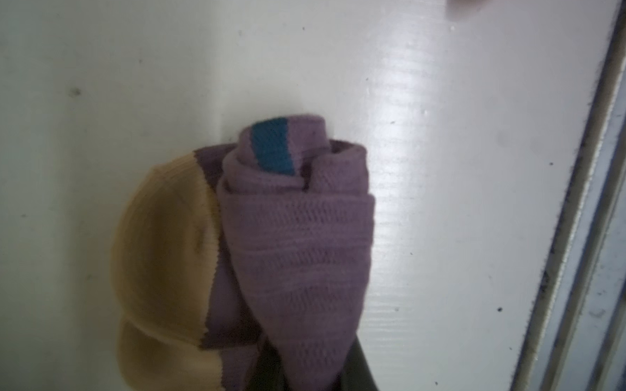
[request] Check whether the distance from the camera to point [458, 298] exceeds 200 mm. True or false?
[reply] False.
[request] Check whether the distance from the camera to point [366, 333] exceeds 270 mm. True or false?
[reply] False.
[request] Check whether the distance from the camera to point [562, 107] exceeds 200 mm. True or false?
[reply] False.
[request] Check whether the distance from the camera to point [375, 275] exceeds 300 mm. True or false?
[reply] False.
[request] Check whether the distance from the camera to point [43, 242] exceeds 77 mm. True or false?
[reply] True.
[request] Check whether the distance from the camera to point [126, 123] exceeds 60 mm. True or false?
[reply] True.
